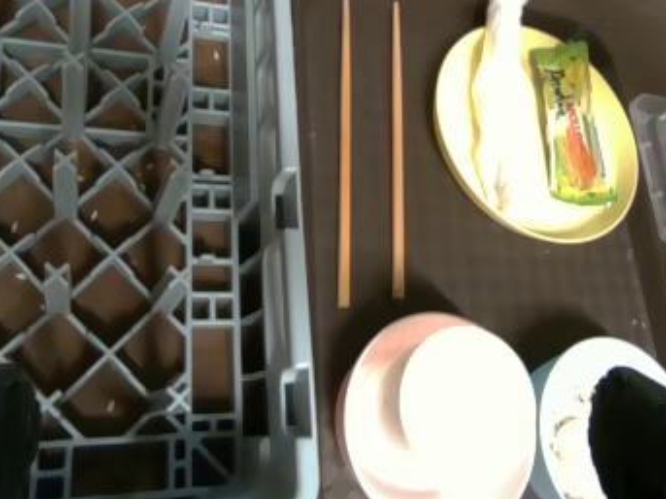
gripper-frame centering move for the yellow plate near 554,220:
right: 19 centimeters, down: 17 centimeters
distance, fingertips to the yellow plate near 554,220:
43 centimeters
